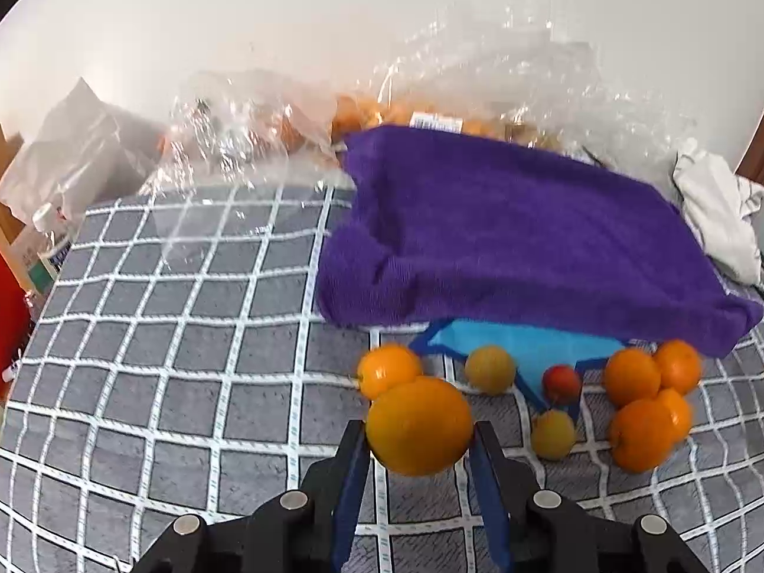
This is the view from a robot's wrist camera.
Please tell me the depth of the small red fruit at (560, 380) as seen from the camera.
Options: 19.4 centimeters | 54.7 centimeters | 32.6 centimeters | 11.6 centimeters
19.4 centimeters
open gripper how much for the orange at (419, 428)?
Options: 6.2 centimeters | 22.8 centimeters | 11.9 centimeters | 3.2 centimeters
3.2 centimeters
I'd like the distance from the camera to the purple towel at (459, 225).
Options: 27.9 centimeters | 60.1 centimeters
27.9 centimeters
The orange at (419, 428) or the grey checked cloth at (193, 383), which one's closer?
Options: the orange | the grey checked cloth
the orange
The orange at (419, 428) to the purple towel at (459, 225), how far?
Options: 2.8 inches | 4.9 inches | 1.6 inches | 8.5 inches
8.5 inches
